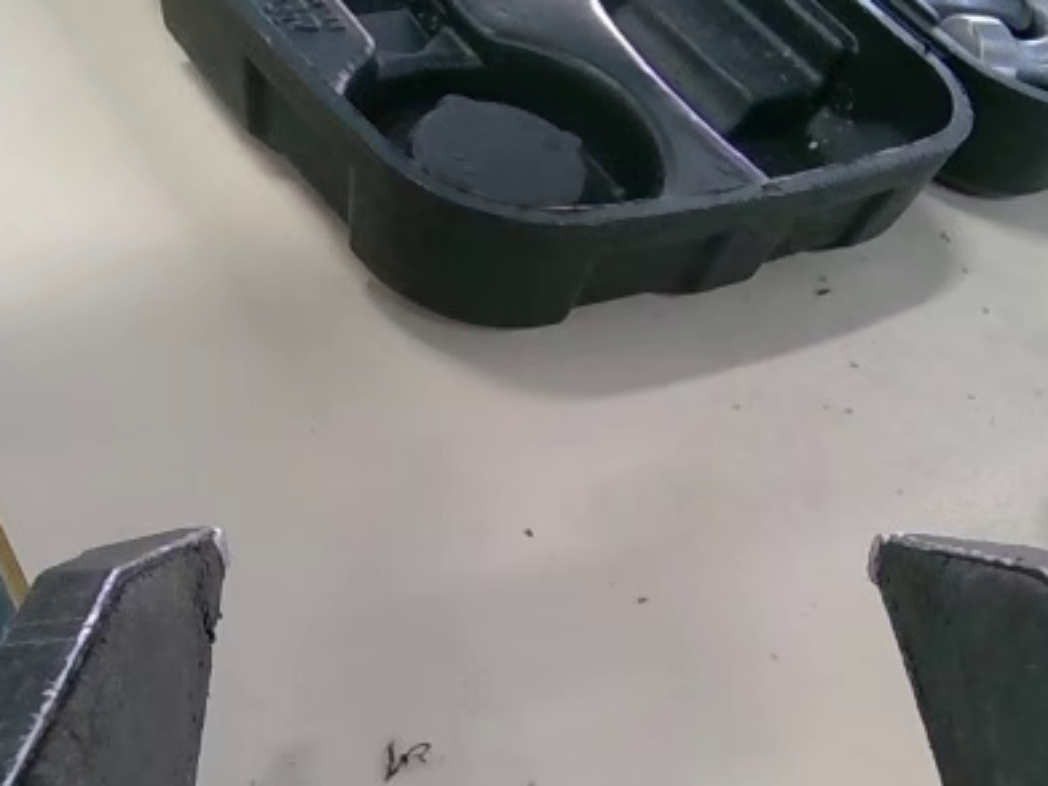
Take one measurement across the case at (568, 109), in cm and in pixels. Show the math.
True span ~ 14.0 cm
Edges: (237, 109), (968, 109)
Apparent span = 968 - 237 = 731 px
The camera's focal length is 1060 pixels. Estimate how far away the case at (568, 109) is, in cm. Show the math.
Depth = focal length * true span / apparent span = 1060 * 14.0 / 731 = 20.3 cm
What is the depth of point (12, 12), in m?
0.217
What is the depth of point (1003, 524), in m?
0.181
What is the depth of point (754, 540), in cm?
17.0
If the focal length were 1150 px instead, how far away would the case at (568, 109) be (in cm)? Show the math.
Depth = focal length * true span / apparent span = 1150 * 14.0 / 731 = 22.0 cm
